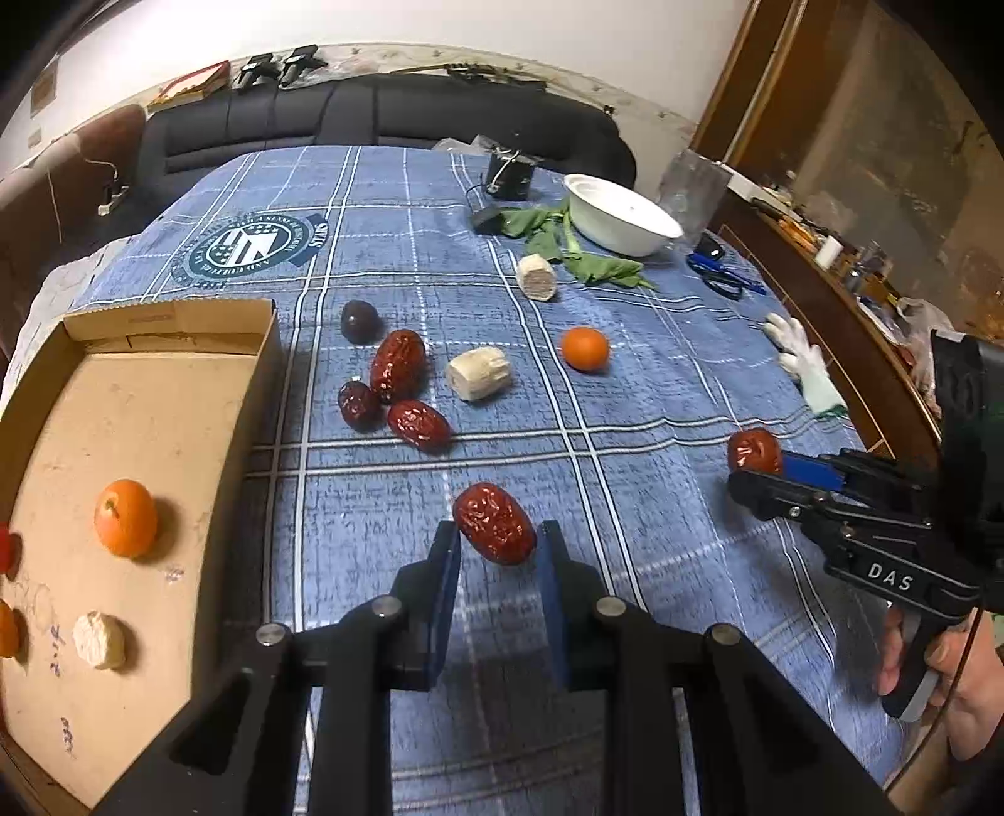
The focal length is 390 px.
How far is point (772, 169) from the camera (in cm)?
73.9
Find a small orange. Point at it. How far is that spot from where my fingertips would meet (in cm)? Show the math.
Where the fingertips would meet: pixel (495, 533), depth ≈ 13.1 cm
Small orange: pixel (583, 346), depth ≈ 23.5 cm
Forward = object depth - fingertip depth = 23.5 - 13.1 = 10.4 cm
Right of the fingertips ≈ 5.6 cm
Down from the fingertips ≈ -8.9 cm
Total distance = √(forward² + right² + down²) = √(10.4² + 5.6² + (-8.9)²) = 14.8 cm
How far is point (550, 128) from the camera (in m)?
0.948
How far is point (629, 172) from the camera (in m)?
1.073
